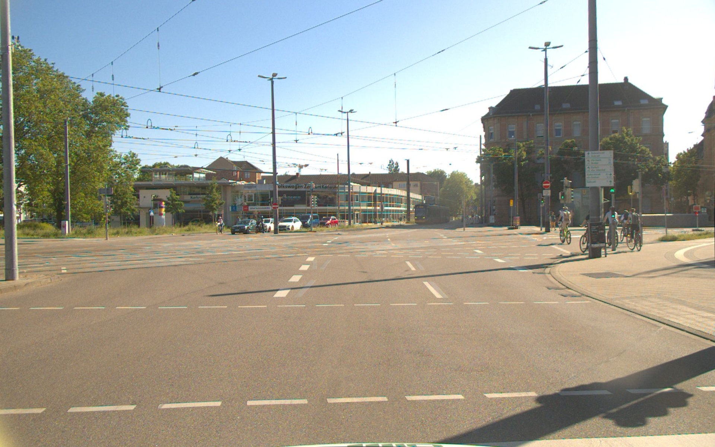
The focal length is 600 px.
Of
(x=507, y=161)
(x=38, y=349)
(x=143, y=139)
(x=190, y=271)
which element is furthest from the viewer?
(x=507, y=161)

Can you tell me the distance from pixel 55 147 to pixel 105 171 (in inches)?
330

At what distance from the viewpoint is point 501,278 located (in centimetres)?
1566

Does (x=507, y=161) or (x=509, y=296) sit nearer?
(x=509, y=296)

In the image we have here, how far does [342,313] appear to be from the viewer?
32.5ft

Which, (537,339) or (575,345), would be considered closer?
(575,345)

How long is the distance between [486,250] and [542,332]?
17.9 meters

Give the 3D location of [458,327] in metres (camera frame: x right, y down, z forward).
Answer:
(1.38, 1.48, 8.70)

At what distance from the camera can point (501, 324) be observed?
353 inches

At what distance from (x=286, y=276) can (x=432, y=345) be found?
9317 millimetres

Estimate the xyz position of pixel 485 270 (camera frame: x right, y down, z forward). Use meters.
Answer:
(3.60, 1.43, 17.71)

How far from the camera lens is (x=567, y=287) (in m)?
14.1

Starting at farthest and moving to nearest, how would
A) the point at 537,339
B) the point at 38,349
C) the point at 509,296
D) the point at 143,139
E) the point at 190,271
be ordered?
the point at 143,139 → the point at 190,271 → the point at 509,296 → the point at 537,339 → the point at 38,349

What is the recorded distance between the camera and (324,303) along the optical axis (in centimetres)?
1112

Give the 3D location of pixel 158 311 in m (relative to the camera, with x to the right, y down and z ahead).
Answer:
(-3.50, 1.49, 10.28)

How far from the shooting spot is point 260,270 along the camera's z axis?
57.7 ft

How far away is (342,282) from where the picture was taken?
1478cm

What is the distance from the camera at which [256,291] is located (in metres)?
12.9

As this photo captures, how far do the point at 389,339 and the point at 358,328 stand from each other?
3.43 ft

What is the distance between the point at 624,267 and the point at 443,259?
6.54 m

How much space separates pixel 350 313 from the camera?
1009cm

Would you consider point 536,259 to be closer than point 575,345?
No

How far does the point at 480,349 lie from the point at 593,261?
1418cm
